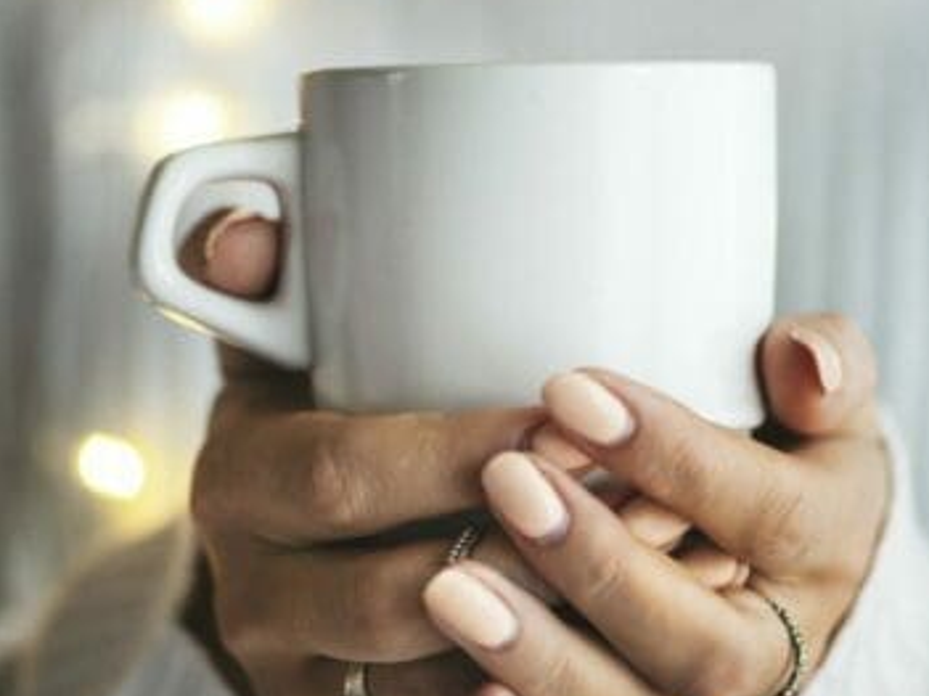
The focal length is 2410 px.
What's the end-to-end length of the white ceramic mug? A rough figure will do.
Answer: ~11 centimeters
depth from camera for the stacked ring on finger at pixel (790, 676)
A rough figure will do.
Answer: ~46 centimeters
